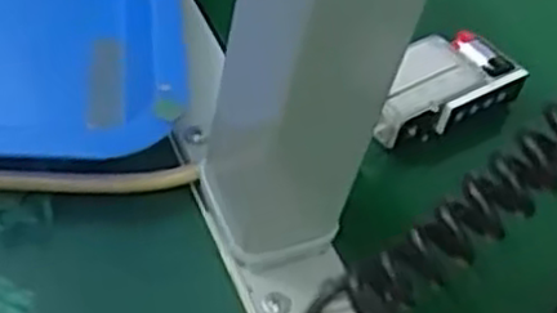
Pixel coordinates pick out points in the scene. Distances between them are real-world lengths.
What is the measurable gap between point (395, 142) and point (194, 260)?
0.109 meters

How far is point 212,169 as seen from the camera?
1.166ft

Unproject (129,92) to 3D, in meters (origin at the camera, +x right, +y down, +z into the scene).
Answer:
(-0.068, -0.030, 0.400)

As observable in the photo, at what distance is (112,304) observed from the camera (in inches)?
12.72

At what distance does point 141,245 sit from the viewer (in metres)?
0.339

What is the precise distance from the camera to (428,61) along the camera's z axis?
0.412 meters

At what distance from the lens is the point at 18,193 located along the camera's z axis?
0.340 metres

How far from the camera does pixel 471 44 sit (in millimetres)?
422

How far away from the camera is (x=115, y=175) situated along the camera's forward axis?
0.348 meters

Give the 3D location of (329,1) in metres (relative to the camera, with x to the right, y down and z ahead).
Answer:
(0.014, -0.044, 0.251)

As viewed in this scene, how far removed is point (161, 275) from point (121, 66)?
114mm

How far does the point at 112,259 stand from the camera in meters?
0.333

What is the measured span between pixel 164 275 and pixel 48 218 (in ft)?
0.165

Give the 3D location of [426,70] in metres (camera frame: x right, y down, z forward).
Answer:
(0.065, -0.039, 0.407)

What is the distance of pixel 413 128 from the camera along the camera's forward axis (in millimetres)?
388
